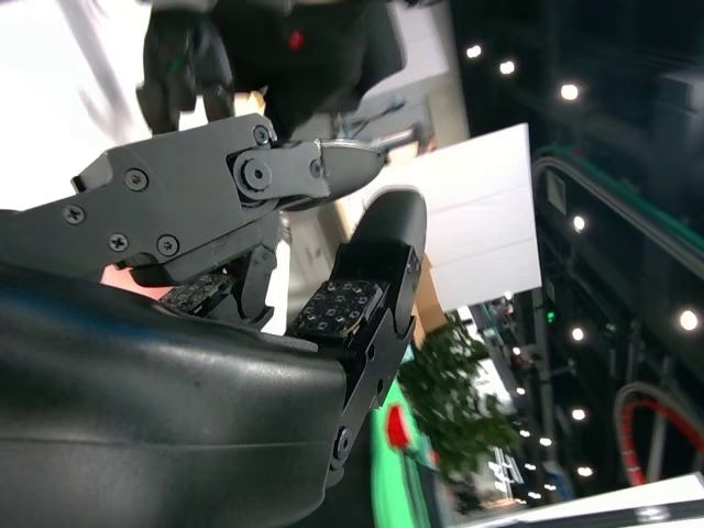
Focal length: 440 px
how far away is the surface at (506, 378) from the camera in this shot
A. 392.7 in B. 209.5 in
B
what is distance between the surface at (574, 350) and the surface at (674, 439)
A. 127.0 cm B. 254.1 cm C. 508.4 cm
A
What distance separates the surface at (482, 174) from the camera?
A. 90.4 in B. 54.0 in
A
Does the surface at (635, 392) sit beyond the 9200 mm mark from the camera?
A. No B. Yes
A
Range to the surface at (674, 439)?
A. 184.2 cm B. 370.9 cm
B
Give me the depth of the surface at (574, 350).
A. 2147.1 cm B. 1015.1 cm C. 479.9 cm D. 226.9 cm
C
